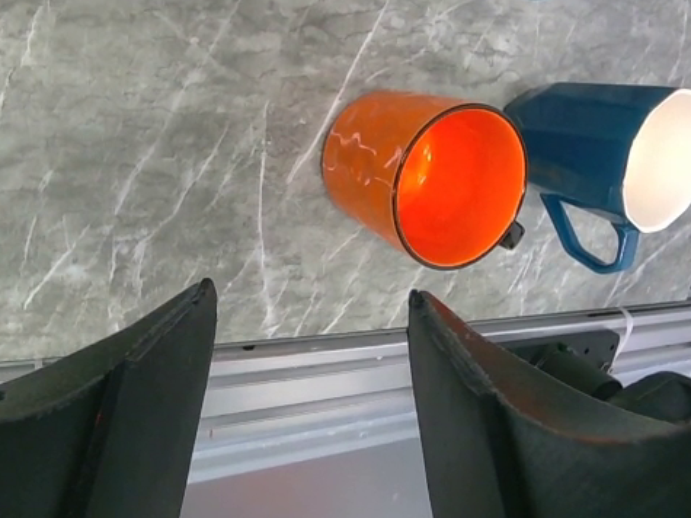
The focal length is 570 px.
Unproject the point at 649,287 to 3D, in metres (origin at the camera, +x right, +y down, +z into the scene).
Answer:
(0.309, 0.028, 0.583)

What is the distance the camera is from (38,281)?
284mm

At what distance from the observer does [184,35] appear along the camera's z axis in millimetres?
276

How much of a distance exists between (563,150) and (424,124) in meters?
0.126

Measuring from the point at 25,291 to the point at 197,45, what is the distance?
15.1 cm

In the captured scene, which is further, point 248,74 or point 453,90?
point 453,90

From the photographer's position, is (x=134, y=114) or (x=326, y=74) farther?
(x=326, y=74)

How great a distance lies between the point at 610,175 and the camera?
12.47 inches

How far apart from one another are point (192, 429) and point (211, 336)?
0.95 inches

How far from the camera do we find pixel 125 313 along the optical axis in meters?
0.314

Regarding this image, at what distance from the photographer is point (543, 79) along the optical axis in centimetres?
40.8

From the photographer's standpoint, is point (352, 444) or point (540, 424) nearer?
point (540, 424)

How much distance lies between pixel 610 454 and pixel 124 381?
0.228 feet

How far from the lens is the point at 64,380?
0.278ft

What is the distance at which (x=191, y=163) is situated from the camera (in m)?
0.302

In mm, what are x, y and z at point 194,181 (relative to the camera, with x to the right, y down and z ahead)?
(-82, -42, 306)

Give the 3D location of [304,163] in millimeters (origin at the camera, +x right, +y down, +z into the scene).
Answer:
(-24, -57, 335)

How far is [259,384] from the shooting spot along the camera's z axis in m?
0.375

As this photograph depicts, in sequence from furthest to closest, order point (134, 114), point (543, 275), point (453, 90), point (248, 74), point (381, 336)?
point (543, 275), point (381, 336), point (453, 90), point (248, 74), point (134, 114)

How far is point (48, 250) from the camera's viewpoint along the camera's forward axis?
28.1 cm

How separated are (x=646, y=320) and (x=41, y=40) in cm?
59.3

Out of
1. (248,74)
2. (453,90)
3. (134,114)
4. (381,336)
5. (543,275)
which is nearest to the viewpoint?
(134,114)

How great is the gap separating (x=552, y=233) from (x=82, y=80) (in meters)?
0.368
